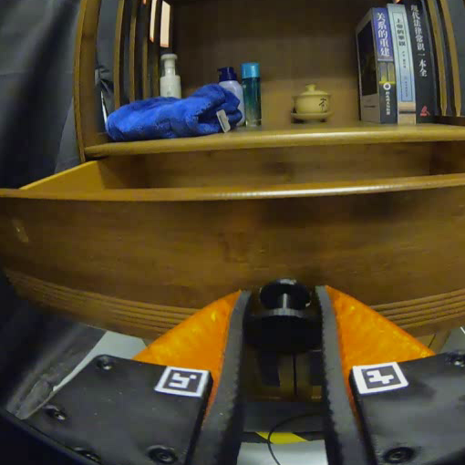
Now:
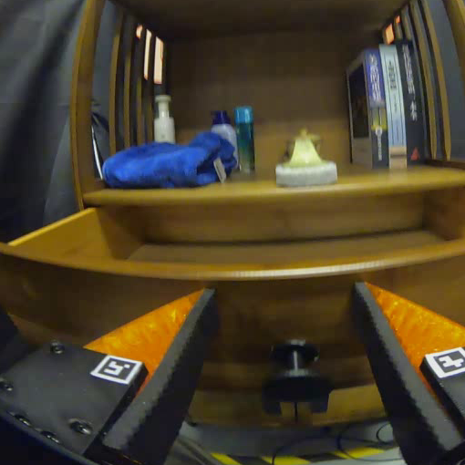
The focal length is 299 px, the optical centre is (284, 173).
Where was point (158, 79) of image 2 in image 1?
[164, 42]
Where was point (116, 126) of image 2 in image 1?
[121, 86]
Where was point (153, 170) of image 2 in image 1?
[155, 120]
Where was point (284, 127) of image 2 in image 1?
[291, 84]
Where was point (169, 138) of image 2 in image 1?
[174, 94]
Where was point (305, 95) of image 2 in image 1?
[314, 54]
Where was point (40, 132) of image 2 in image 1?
[49, 101]
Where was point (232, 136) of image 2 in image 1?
[237, 90]
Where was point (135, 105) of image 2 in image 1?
[141, 67]
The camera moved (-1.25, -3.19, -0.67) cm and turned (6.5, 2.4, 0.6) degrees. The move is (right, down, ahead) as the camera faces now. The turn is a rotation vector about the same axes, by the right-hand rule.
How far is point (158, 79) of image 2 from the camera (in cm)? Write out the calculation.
In image 1: (164, 42)
Lens distortion: too large to triangulate
Depth ~ 63.8 cm
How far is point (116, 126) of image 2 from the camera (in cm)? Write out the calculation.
In image 1: (121, 86)
Lens distortion: too large to triangulate
Depth ~ 45.7 cm
